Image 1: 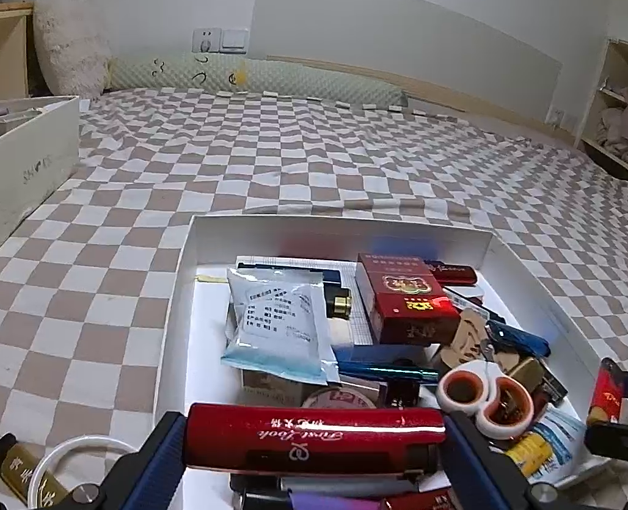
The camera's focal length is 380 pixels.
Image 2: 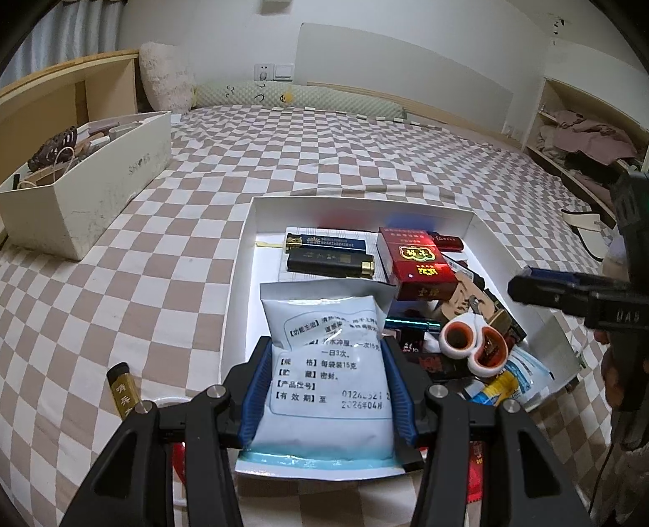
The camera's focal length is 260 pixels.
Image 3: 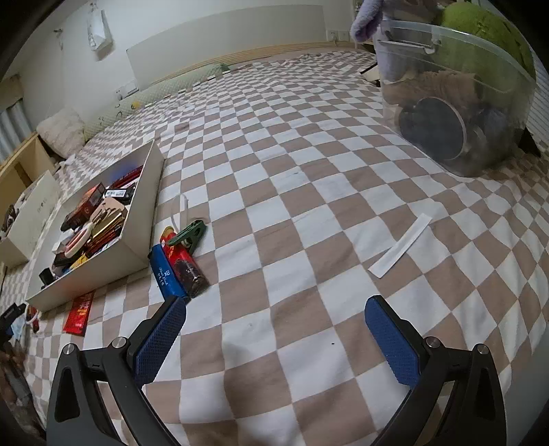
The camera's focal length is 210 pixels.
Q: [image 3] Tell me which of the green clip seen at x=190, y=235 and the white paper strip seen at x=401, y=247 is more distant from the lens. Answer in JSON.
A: {"result": "green clip"}
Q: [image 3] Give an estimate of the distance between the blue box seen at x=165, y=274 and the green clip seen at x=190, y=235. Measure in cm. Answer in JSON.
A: {"result_cm": 4.7}
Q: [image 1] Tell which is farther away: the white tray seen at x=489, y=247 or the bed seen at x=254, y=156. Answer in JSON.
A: {"result": "bed"}
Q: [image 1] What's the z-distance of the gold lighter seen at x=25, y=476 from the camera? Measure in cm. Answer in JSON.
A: {"result_cm": 12.7}
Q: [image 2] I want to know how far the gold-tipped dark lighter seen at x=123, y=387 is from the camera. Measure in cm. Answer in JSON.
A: {"result_cm": 12.8}
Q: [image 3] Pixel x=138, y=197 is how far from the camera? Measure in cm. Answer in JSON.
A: {"result_cm": 21.8}
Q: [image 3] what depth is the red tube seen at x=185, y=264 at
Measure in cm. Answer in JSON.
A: {"result_cm": 17.3}
